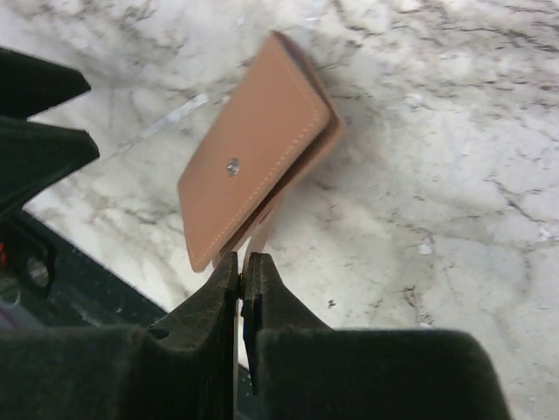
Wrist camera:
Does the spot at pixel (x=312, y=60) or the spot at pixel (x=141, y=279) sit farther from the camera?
spot at pixel (x=141, y=279)
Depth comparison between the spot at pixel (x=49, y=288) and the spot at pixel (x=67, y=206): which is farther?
spot at pixel (x=49, y=288)
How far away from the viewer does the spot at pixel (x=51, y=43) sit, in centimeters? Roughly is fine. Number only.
26
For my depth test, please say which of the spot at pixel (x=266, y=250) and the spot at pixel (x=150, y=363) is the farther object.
spot at pixel (x=266, y=250)
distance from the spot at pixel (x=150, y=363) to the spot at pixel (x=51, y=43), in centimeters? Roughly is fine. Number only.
31
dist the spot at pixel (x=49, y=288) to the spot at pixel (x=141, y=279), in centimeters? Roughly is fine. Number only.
13
